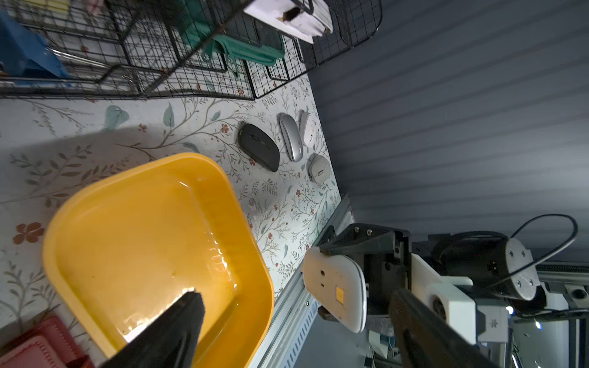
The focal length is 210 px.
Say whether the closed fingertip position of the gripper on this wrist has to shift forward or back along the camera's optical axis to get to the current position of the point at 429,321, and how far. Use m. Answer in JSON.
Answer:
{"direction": "back", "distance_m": 0.024}

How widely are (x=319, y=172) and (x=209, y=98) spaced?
32.7cm

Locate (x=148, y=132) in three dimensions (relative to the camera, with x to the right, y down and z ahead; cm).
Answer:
(-17.6, -5.8, 25.0)

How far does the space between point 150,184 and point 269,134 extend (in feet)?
0.851

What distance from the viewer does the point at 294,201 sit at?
49.4cm

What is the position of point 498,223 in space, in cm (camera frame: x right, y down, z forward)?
(60.4, 11.0, 61.0)

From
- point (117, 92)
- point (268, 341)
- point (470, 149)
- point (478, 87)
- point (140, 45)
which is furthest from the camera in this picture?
point (470, 149)

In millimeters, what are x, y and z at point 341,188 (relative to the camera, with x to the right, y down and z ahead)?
(185, 19, 805)

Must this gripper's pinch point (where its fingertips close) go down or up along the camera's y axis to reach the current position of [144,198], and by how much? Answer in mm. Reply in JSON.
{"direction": "up", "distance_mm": 35}

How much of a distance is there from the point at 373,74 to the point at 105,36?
24.69 inches

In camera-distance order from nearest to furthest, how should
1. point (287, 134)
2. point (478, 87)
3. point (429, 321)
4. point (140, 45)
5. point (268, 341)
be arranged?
point (429, 321), point (140, 45), point (268, 341), point (287, 134), point (478, 87)

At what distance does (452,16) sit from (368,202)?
21.19 inches

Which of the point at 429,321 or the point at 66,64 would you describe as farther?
the point at 66,64

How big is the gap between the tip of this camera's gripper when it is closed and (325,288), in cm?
11.7

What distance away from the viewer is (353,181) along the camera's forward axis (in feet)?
2.541

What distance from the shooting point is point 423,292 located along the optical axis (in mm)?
187

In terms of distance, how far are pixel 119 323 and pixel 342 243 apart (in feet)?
0.758

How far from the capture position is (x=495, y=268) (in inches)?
8.12

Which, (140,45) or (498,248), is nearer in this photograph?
(498,248)

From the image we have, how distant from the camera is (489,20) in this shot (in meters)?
0.486

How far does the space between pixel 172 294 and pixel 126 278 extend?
0.054 meters

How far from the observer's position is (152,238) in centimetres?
23.4

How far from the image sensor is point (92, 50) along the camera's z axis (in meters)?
0.214

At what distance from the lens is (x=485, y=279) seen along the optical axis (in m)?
0.213

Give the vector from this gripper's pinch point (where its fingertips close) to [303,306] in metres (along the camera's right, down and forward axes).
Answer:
(0.022, 0.208, 0.368)

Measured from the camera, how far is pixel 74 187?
0.628 feet

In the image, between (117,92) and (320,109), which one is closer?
(117,92)
